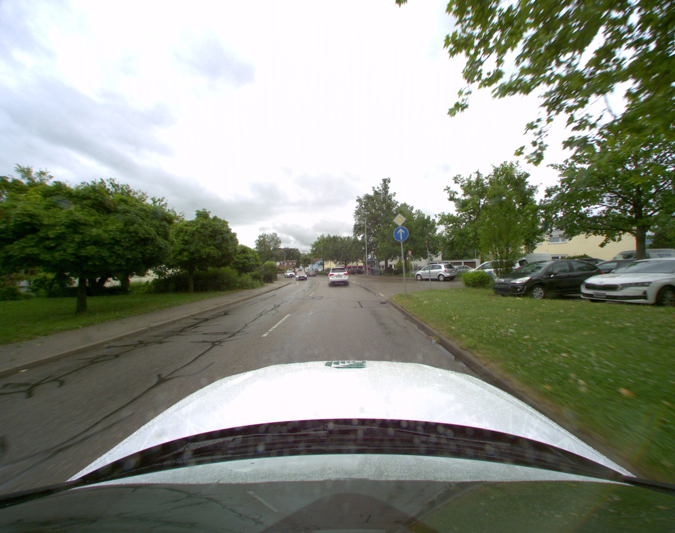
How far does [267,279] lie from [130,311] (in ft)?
75.0

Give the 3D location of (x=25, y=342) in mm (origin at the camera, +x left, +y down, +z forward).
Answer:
(7188, 1740, 5732)

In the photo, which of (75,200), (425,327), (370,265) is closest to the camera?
(425,327)

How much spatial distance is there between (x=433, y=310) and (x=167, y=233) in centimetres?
1097

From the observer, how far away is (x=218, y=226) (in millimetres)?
15607

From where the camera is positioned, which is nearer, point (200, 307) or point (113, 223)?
point (113, 223)

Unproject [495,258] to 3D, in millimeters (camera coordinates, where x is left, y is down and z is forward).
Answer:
(-7869, -337, 12986)

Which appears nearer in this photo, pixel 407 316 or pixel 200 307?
pixel 407 316

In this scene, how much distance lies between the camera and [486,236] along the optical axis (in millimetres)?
13100

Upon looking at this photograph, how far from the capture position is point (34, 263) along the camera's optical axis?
8150 millimetres

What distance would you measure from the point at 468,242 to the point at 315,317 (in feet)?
66.7

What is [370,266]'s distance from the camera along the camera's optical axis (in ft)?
131

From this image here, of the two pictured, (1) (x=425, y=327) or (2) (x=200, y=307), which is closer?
(1) (x=425, y=327)

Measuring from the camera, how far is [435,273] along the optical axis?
2359 cm

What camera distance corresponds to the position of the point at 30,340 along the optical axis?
6.02 meters

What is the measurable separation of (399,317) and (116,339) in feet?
23.9

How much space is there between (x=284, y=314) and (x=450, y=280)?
1882 cm

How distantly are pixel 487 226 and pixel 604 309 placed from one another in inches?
315

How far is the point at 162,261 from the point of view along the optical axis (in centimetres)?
1078

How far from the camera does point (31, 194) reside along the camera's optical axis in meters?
9.57

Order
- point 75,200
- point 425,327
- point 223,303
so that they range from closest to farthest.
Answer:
point 425,327 → point 75,200 → point 223,303

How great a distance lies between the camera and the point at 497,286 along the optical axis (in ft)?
33.4

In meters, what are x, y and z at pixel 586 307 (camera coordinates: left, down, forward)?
(-5.73, 0.98, 5.93)
